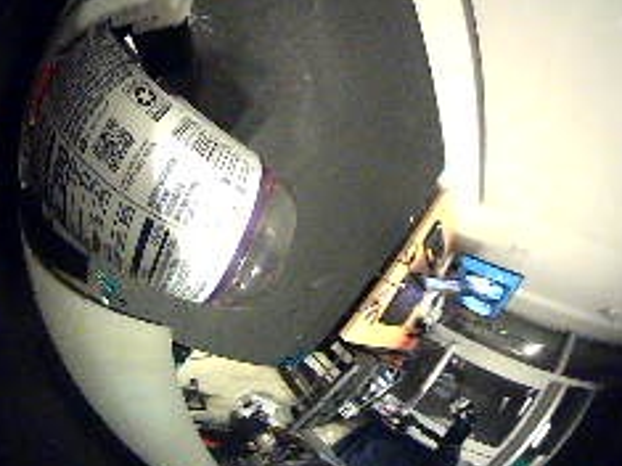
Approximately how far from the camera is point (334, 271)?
1.580 feet

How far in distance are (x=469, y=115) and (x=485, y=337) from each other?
7.290ft

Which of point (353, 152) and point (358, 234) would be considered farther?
point (358, 234)

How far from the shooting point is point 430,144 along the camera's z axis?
51.8 cm

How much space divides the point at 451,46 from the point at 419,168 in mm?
393

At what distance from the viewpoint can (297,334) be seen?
0.492m

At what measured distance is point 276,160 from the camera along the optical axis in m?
0.311

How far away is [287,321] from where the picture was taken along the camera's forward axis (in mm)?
456

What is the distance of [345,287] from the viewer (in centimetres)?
52.8

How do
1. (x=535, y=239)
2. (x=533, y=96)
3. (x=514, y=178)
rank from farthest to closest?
(x=535, y=239) > (x=514, y=178) > (x=533, y=96)

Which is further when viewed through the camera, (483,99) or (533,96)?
(483,99)

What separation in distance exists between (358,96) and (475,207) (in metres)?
0.758

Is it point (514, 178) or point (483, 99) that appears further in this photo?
point (514, 178)

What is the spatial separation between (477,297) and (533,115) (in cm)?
128.4

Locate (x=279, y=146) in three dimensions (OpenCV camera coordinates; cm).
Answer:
(-5.6, -13.0, 30.3)

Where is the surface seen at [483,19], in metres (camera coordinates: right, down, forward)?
(0.380, -0.502, 0.167)

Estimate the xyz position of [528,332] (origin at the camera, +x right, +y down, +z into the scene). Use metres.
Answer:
(1.940, 1.230, 1.179)

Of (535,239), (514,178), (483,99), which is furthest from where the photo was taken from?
(535,239)

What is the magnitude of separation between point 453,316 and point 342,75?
94.55 inches

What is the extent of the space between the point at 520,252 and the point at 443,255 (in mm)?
421

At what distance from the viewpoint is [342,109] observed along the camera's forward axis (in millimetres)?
326

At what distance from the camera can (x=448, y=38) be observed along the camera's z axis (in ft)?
0.914

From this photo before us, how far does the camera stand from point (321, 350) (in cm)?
160.9
